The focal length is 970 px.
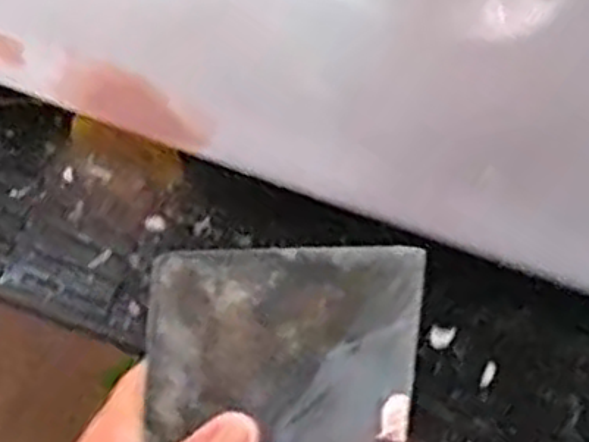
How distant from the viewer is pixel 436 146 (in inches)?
31.25

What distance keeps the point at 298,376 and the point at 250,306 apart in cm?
3.2

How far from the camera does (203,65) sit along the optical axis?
71.7 centimetres

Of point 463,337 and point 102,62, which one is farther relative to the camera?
point 463,337

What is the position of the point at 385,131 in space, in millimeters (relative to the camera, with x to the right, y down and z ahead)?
(70, -70, 783)

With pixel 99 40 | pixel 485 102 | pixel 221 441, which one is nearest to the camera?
pixel 221 441

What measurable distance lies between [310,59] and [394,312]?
0.409 m

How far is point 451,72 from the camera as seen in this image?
76.5 centimetres

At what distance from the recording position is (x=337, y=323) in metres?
0.363

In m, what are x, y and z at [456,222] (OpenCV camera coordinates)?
(0.130, 0.002, 0.818)

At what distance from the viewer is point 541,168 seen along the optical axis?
0.797 metres

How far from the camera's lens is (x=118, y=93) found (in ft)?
2.377

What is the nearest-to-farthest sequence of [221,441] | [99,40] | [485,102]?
[221,441] → [99,40] → [485,102]

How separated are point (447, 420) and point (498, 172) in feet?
0.661

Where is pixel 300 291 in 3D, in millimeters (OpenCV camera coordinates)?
(2, 26, 363)

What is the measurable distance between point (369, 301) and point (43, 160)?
0.515 metres

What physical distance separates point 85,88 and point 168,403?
409 millimetres

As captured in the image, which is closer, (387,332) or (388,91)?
(387,332)

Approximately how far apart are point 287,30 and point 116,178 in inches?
7.98

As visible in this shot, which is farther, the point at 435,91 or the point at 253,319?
the point at 435,91

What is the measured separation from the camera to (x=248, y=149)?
0.771 meters

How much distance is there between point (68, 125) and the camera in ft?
2.698

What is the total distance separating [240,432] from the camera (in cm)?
35.5
